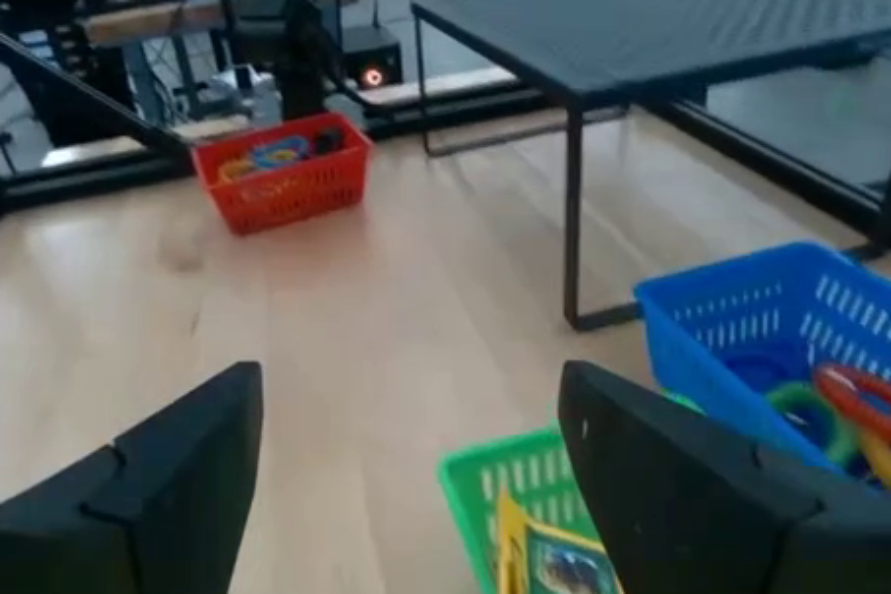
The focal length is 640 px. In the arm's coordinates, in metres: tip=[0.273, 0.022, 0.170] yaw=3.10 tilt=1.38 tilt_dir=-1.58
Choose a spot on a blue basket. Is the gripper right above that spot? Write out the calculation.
Blue basket: at (791, 297)
Going straight down, the gripper lands: below the picture
Error right in the picture ≈ 0.211 m
Error up in the picture ≈ 0.217 m
Picture right, in the arm's axes = (cos(yaw), sin(yaw)) = (cos(3.10), sin(3.10)) = (-0.999, 0.042)
Picture up, in the arm's axes = (-sin(yaw), cos(yaw)) = (-0.042, -0.999)
Move = error right × picture right + error up × picture up = 0.211 × (-0.999, 0.042) + 0.217 × (-0.042, -0.999) = (-0.220, -0.208) m
New position = tip + move = (0.273, 0.022) + (-0.220, -0.208) = (0.053, -0.186) m
Distance to move = √((-0.220)² + (-0.208)²) = 0.303 m
Lined up (within 0.02 m)? 0.303 ≥ 0.02, so no
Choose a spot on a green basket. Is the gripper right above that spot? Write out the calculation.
Green basket: at (522, 463)
Going straight down, the gripper lands: below the picture
Error right in the picture ≈ 0.037 m
Error up in the picture ≈ 0.105 m
Picture right, in the arm's axes = (cos(yaw), sin(yaw)) = (cos(3.10), sin(3.10)) = (-0.999, 0.042)
Picture up, in the arm's axes = (-sin(yaw), cos(yaw)) = (-0.042, -0.999)
Move = error right × picture right + error up × picture up = 0.037 × (-0.999, 0.042) + 0.105 × (-0.042, -0.999) = (-0.041, -0.103) m
New position = tip + move = (0.273, 0.022) + (-0.041, -0.103) = (0.232, -0.081) m
Distance to move = √((-0.041)² + (-0.103)²) = 0.111 m
Lined up (within 0.02 m)? 0.111 ≥ 0.02, so no
